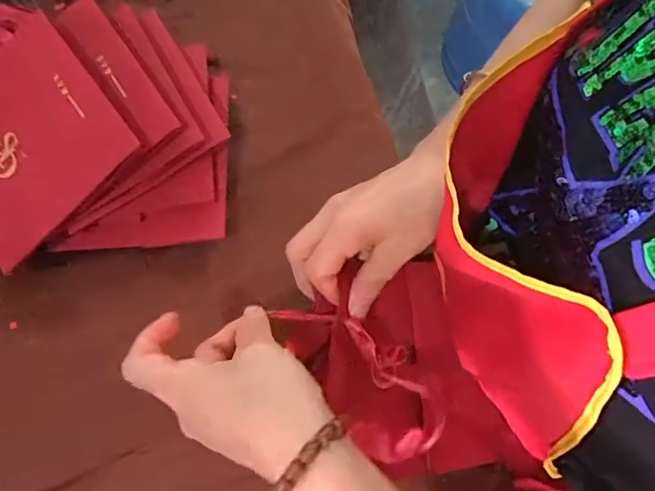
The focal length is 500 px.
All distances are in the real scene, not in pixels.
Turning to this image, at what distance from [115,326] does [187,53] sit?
224mm

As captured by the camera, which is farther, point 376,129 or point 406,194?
point 376,129

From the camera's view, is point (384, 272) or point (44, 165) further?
point (44, 165)

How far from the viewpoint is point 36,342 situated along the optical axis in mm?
386

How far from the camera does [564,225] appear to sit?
0.223m

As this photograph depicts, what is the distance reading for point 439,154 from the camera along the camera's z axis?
0.981 feet

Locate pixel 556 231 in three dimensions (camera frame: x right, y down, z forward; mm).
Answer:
(110, -7, 230)

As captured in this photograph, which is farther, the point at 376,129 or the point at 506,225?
the point at 376,129

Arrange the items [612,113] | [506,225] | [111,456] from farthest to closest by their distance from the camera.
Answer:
[111,456]
[506,225]
[612,113]

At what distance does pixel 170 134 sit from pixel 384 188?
0.164m

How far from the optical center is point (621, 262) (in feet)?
0.633

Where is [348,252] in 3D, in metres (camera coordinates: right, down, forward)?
(0.013, 0.004, 0.295)

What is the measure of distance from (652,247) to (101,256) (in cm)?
36.3

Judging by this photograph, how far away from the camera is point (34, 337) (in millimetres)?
386

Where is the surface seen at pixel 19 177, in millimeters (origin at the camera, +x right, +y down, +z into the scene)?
(-222, -51, 373)

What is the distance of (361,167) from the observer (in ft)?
1.378

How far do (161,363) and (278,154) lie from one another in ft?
0.680

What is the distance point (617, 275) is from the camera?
7.63 inches

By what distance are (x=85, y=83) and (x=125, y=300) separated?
16.2 centimetres

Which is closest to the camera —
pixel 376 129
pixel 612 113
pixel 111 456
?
pixel 612 113

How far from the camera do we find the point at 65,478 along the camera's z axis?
0.362 meters

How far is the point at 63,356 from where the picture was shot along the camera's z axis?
385 millimetres

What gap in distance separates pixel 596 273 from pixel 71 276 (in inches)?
14.15
